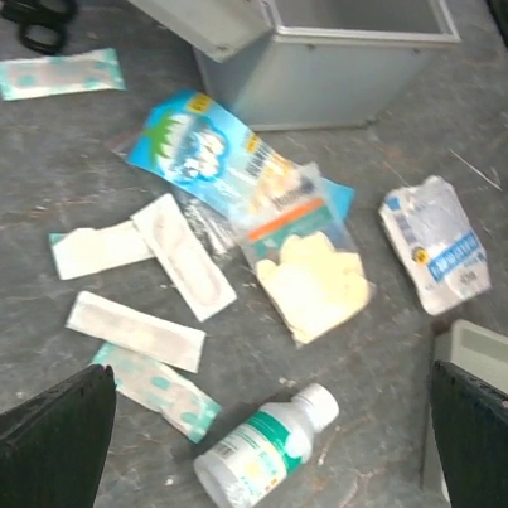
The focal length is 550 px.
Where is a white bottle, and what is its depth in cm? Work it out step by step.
Pixel: (262, 450)
Edge pixels: (247, 420), (292, 470)
Size in pixels = √((292 − 247)² + (470 − 420)²) = 67 px
Actual size ≈ 4.3 cm
Distance = focal length × actual size ÷ size in pixels = 550 × 4.3 ÷ 67 = 35.3 cm
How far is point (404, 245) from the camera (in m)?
0.458
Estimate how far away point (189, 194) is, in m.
0.402
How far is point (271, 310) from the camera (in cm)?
41.3
